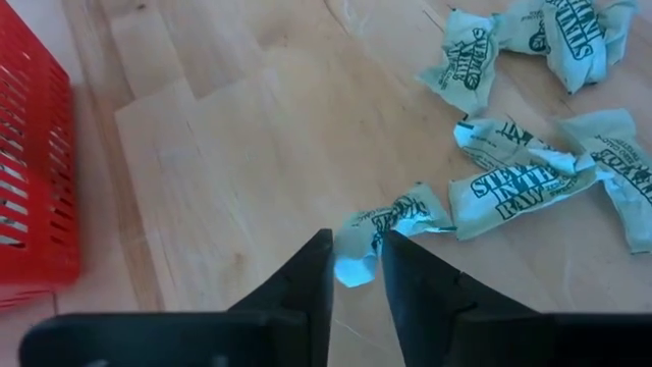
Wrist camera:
[request] The green-and-white packet near [601, 132] sits toward which compass direction, east or west, if this photo was taken with the camera level and looking south?
(1) east
(2) west
[reply] 2
[request] Suppose the photo fades out column by column, beginning on the right. Is the green-and-white packet near [601, 132] gone before the middle of the picture?
(1) yes
(2) no
[reply] 1
